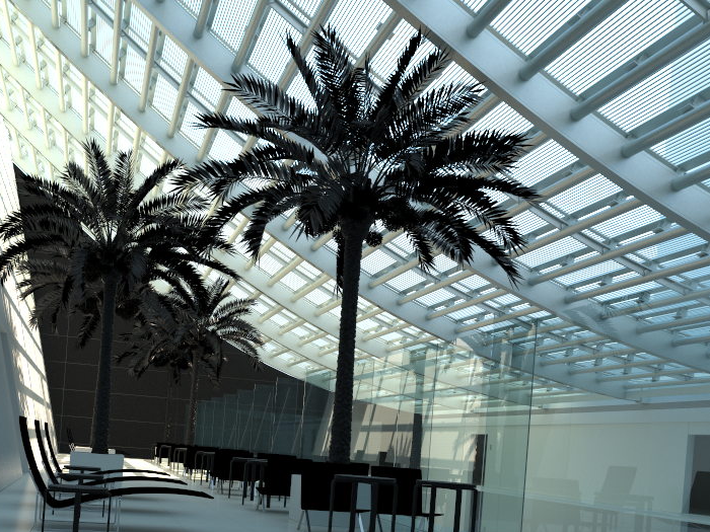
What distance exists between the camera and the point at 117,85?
24.3m

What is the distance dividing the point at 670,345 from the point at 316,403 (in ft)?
35.6

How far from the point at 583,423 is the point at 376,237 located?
567cm

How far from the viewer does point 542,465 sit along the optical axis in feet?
30.1

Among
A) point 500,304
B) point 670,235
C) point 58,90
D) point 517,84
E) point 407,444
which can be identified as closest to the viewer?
point 407,444

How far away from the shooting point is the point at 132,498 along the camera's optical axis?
14127 mm

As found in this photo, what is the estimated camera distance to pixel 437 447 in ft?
39.2

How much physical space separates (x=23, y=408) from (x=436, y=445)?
44.6 feet

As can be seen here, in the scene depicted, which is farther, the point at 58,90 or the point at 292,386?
the point at 58,90

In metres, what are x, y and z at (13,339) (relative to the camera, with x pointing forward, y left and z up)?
(22.25, 8.68, -1.82)

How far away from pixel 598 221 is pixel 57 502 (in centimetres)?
1052

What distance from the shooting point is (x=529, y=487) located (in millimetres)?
9350

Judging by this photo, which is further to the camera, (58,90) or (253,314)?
(253,314)

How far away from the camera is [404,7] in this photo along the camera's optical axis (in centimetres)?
1324

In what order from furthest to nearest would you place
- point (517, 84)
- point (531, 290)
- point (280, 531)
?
point (531, 290), point (517, 84), point (280, 531)

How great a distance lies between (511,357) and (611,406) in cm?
166

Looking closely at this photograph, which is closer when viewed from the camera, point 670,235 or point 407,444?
point 407,444

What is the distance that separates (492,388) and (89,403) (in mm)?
34024

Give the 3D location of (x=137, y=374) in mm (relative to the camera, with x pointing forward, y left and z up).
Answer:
(39998, 9945, -4852)

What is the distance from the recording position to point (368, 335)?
30654 millimetres

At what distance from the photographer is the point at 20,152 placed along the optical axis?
40142 millimetres

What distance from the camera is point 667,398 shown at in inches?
292

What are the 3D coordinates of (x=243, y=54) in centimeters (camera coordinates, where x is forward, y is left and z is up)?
(1798, 213, 394)
